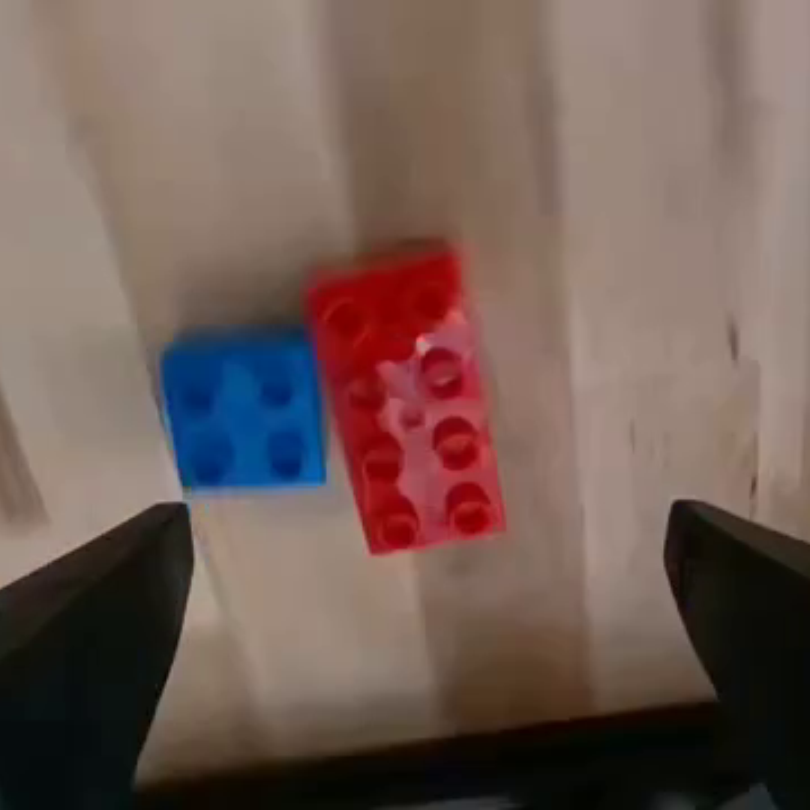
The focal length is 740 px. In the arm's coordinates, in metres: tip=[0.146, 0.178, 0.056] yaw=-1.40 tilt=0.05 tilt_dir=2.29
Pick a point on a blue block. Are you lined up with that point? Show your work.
Blue block: at (241, 379)
Spot straight below the gripper: (427, 413)
Gap right in the image ≈ -0.038 m
Gap up in the image ≈ 0.007 m
Image right, in the arm's axes = (cos(yaw), sin(yaw)) = (cos(-1.40), sin(-1.40)) = (0.170, -0.985)
Image up, in the arm's axes = (-sin(yaw), cos(yaw)) = (0.985, 0.170)
Move = gap right * image right + gap up * image up = -0.038 * (0.170, -0.985) + 0.007 * (0.985, 0.170) = (0.000, 0.039) m
New position = tip + move = (0.146, 0.178) + (0.000, 0.039) = (0.146, 0.217) m
Length of the move = sqrt(0.000^2 + 0.039^2) = 0.039 m
Lined up (within 0.02 m)? 0.039 >= 0.02, so no
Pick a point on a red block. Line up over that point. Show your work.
Red block: at (394, 338)
Spot straight below the gripper: (427, 413)
Gap right in the image ≈ -0.007 m
Gap up in the image ≈ 0.016 m
Image right, in the arm's axes = (cos(yaw), sin(yaw)) = (cos(-1.40), sin(-1.40)) = (0.170, -0.985)
Image up, in the arm's axes = (-sin(yaw), cos(yaw)) = (0.985, 0.170)
Move = gap right * image right + gap up * image up = -0.007 * (0.170, -0.985) + 0.016 * (0.985, 0.170) = (0.015, 0.010) m
New position = tip + move = (0.146, 0.178) + (0.015, 0.010) = (0.161, 0.188) m
Length of the move = sqrt(0.015^2 + 0.010^2) = 0.018 m
Already lined up (within 0.02 m)? 0.018 < 0.02, so yes
